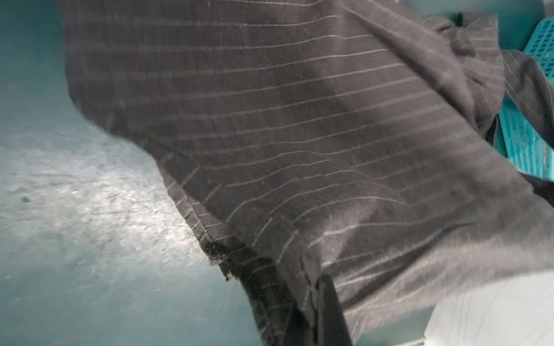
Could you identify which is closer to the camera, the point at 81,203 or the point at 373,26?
the point at 81,203

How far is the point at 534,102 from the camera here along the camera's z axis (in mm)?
329

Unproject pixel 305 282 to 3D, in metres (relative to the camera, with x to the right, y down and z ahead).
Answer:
(0.010, 0.033, 0.094)

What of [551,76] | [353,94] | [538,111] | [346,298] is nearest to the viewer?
[346,298]

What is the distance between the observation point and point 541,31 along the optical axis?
42.9 centimetres

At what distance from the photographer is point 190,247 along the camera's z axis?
0.754ft

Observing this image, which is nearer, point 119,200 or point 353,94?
point 119,200

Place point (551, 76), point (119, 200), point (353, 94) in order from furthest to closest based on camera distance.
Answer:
point (551, 76) > point (353, 94) > point (119, 200)

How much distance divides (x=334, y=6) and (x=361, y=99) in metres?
0.07

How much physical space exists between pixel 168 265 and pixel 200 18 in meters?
0.16

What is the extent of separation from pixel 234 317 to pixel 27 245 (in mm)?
173

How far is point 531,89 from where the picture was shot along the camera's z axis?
0.33 metres

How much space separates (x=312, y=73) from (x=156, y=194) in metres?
0.13

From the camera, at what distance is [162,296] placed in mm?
234

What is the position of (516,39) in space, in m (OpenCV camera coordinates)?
(0.423, -0.220, 0.416)

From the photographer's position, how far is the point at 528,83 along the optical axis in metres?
0.33

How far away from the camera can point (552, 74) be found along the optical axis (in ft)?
1.27

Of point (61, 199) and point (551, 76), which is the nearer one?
point (61, 199)

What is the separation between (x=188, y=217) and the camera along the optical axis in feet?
0.66

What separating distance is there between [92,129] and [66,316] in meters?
0.12

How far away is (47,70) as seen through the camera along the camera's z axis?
0.15m

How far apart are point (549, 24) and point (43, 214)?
724mm

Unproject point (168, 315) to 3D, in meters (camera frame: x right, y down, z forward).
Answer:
(-0.083, 0.103, 0.244)
